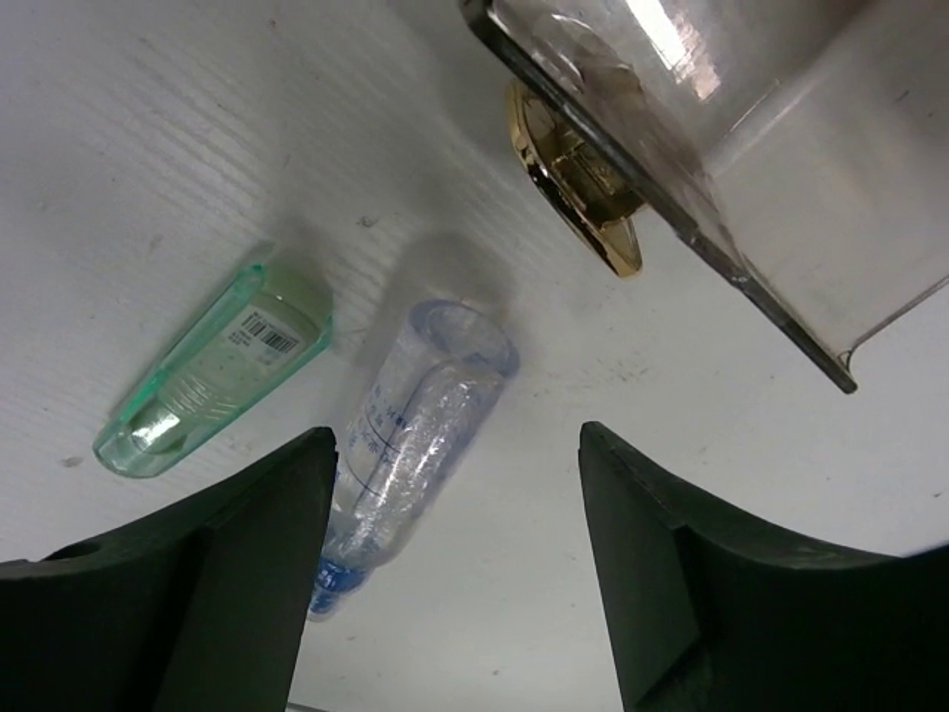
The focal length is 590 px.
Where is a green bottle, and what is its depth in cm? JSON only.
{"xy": [269, 322], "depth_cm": 14.0}
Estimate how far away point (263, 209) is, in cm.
13.4
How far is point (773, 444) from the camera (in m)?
0.21
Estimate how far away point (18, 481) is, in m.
0.18
